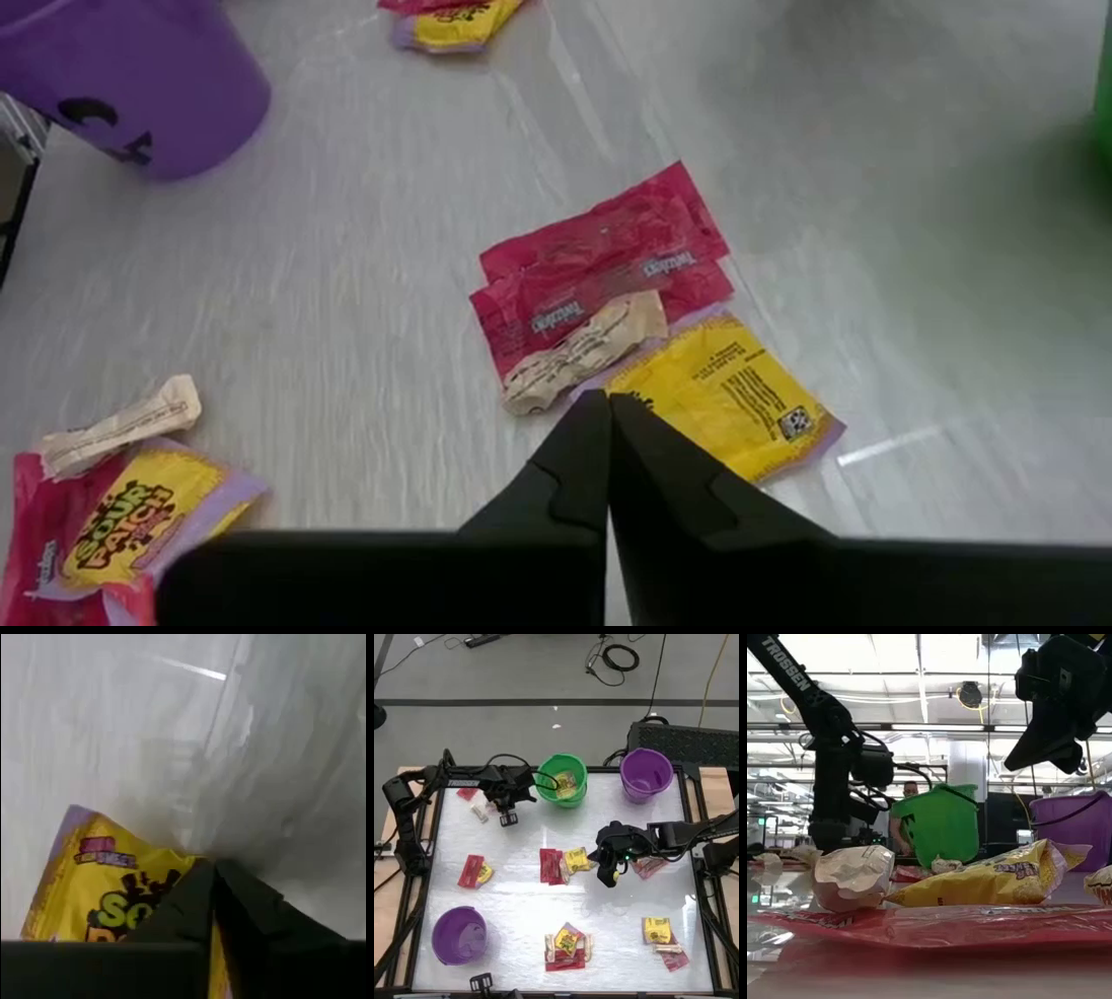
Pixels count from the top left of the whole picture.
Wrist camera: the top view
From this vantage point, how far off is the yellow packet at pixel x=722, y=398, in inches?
9 in
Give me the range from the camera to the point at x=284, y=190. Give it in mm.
347 mm
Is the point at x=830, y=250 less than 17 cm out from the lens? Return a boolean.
False
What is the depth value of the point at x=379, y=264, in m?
0.30 m
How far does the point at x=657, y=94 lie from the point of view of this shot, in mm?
315 mm
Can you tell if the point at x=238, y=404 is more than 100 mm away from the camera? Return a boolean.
True
